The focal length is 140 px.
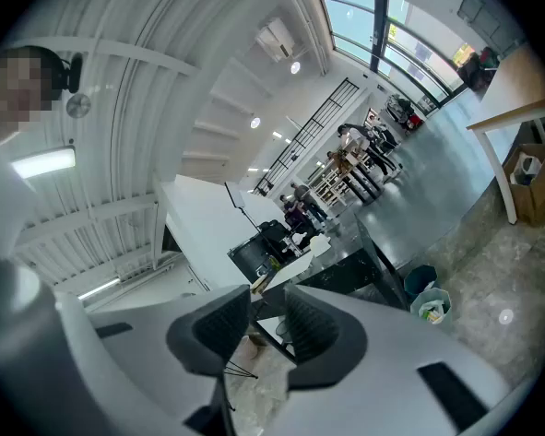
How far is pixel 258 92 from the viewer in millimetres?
4588

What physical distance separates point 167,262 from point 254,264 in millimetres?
3669

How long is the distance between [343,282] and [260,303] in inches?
21.41

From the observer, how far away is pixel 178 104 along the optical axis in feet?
3.54

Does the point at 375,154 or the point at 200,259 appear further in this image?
the point at 375,154

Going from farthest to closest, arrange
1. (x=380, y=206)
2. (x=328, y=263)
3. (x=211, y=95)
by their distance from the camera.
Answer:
(x=211, y=95) > (x=380, y=206) > (x=328, y=263)

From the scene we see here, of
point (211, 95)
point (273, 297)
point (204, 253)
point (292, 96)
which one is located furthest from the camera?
point (292, 96)

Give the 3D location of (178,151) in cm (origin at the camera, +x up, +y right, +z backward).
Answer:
(87.0, -121.9, -148.7)

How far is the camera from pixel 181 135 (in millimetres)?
1343

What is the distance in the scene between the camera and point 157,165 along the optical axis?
5.087ft

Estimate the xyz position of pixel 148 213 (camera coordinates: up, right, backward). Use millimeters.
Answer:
(87, -2418, -2159)

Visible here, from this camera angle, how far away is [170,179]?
1.73 m

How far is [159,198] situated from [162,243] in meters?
1.99

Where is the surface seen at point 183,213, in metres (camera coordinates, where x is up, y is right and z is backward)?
(0.061, -1.178, -1.651)

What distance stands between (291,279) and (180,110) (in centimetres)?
191.1

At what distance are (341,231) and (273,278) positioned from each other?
59.7cm

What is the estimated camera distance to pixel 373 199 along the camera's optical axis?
248.6 centimetres

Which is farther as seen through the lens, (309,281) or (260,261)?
(260,261)

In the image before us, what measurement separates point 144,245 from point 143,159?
8.081ft

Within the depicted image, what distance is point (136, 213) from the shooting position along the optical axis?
190.1 centimetres

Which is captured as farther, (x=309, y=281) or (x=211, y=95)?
(x=211, y=95)

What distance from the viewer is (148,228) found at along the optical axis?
2406mm

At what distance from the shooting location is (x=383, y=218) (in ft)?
5.69
